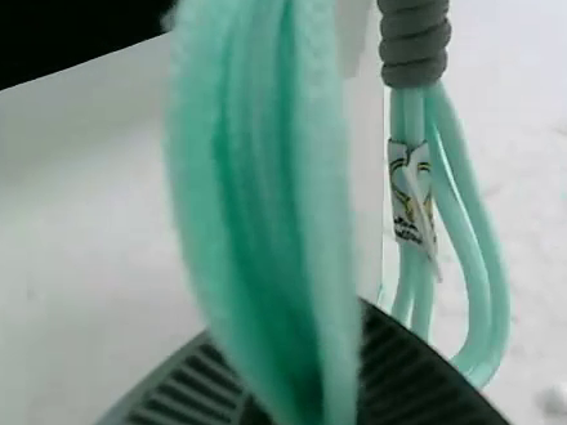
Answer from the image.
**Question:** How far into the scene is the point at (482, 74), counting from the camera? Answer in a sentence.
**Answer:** I'd say 34.6 cm.

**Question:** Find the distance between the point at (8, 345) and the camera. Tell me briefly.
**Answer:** Close to 28.9 cm.

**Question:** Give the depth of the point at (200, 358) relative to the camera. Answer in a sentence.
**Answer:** It's about 10.2 cm away.

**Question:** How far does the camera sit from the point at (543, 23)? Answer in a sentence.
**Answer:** The depth is 36.5 cm.

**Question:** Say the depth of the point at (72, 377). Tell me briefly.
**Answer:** Looks like 27.2 cm.

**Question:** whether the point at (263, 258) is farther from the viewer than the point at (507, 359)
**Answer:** no

